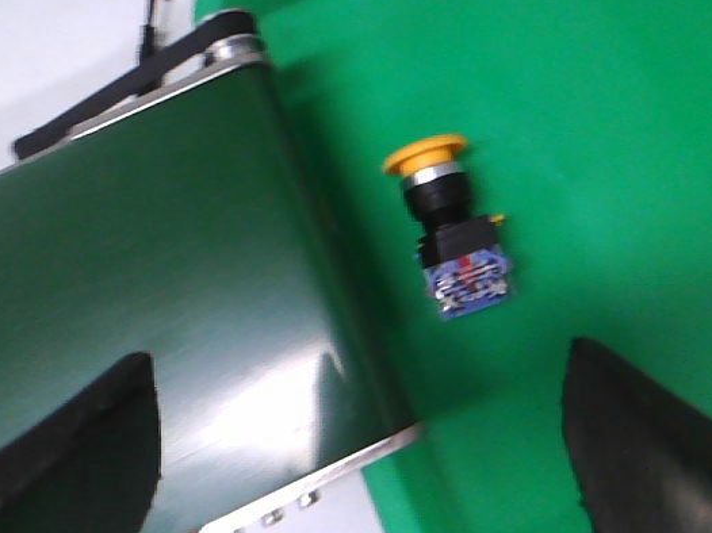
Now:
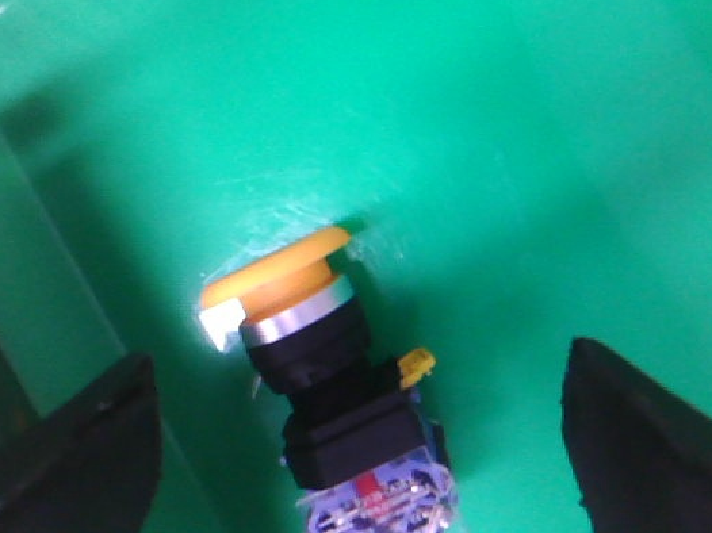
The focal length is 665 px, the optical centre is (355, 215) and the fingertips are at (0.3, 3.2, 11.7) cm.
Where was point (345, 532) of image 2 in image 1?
[449, 286]
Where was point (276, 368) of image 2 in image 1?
[419, 199]
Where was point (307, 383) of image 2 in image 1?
[435, 207]
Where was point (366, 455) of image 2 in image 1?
[464, 244]
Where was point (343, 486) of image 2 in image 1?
[450, 262]
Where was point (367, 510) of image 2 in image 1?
[462, 275]
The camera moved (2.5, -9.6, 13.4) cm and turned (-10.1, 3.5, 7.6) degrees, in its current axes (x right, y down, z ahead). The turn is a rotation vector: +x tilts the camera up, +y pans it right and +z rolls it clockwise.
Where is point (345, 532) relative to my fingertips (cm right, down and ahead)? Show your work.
In image 1: (449, 286)
Lens distortion: small
Corrected for the turn = (449, 286) rotated by (10.1, -3.5, -7.6) degrees = (408, 158)
Disparity in y = 158 − 532 = -374 px
Pixels from centre = 158 − 215 = -57 px
Depth = (focal length × move down − pixels from centre × move ahead) / disparity = (665 × (-9.6) − (-57) × 13.4) / (-374) = (-6384 − (-763.8)) / (-374) = -5620.2 / (-374) = 15.0 cm
Right of the camera = (x − centre x) × depth / focal length = (345 − 355) × 15.0 / 665 = -0.2 cm
Down from the camera = (y − centre y) × depth / focal length = (532 − 215) × 15.0 / 665 = 7.2 cm
Offset = (right, down, depth) − fingertips = (-0.2, 7.2, 15.0) − (0.3, 3.2, 11.7) = (-0.5, 4.0, 3.3) cm
Between the fingers? no
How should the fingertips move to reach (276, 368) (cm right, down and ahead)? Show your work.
In image 1: (419, 199)
Lens distortion: small
Corrected for the turn = (419, 199) rotated by (10.1, -3.5, -7.6) degrees = (369, 75)
Disparity in y = 75 − 368 = -293 px
Pixels from centre = 75 − 215 = -140 px
Depth = (focal length × move down − pixels from centre × move ahead) / disparity = (665 × (-9.6) − (-140) × 13.4) / (-293) = (-6384 − (-1876)) / (-293) = -4508 / (-293) = 15.4 cm
Right of the camera = (x − centre x) × depth / focal length = (276 − 355) × 15.4 / 665 = -1.8 cm
Down from the camera = (y − centre y) × depth / focal length = (368 − 215) × 15.4 / 665 = 3.5 cm
Offset = (right, down, depth) − fingertips = (-1.8, 3.5, 15.4) − (0.3, 3.2, 11.7) = (-2.1, 0.3, 3.7) cm
Between the fingers? no
